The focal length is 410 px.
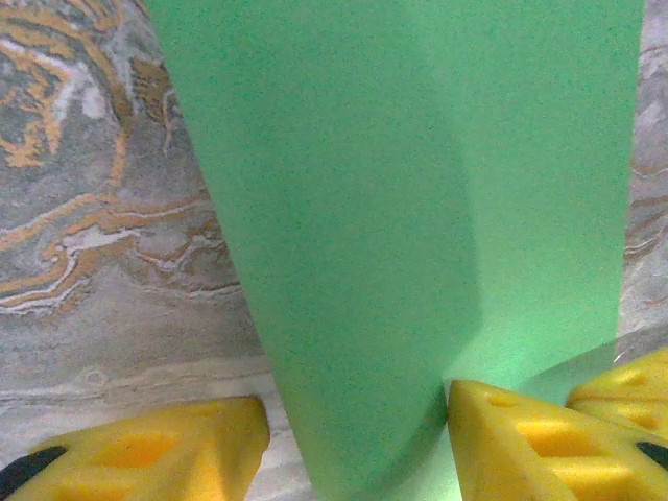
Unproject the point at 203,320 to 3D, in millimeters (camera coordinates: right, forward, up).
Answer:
(-26, 79, -13)

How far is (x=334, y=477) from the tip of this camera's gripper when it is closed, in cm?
2.0

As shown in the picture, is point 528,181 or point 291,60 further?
point 528,181

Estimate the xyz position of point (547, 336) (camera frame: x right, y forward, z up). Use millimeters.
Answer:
(53, 103, -22)

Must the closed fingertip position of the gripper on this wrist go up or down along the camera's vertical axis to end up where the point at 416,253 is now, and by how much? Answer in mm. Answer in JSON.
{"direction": "up", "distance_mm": 35}

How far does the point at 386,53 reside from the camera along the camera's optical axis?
6.8cm

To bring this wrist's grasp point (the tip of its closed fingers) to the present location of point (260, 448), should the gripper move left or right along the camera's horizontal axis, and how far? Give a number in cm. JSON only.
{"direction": "left", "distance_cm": 1.9}

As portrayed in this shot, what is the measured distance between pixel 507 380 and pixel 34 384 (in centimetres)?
10.3

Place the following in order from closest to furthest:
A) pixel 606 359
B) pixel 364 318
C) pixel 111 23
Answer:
pixel 111 23 → pixel 364 318 → pixel 606 359

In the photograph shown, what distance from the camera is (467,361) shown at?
97 mm

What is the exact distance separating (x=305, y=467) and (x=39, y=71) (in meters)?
0.095

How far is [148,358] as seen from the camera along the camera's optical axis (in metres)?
0.078

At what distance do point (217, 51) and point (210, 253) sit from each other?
0.034 m

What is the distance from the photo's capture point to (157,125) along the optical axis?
0.065 meters

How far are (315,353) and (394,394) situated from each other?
0.075ft

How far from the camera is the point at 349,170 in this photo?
7.2 cm

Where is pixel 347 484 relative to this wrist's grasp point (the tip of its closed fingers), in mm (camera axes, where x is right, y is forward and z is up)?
(1, 7, -22)

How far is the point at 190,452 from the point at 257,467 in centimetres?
3.2

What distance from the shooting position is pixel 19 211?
0.210 ft

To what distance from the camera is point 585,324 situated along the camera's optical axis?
10.6 cm

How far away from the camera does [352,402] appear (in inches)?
3.54

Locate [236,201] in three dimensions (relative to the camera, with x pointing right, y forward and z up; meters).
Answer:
(-0.017, 0.069, 0.008)

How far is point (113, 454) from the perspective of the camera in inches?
2.64

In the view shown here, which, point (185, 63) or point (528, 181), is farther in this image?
point (528, 181)

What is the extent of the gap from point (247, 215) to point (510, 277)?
0.060 metres

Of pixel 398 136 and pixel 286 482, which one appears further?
pixel 286 482

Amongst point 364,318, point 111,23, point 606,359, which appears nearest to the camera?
point 111,23
